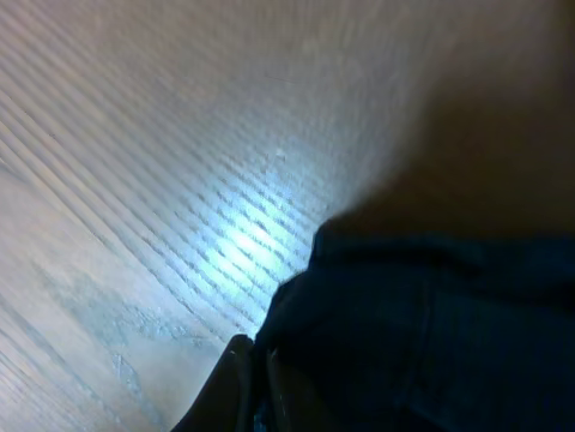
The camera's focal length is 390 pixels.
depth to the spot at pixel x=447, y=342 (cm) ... 14
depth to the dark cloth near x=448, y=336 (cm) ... 14
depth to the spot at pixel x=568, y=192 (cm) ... 13
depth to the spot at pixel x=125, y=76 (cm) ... 15
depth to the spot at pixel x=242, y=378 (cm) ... 7
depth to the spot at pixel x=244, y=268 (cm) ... 16
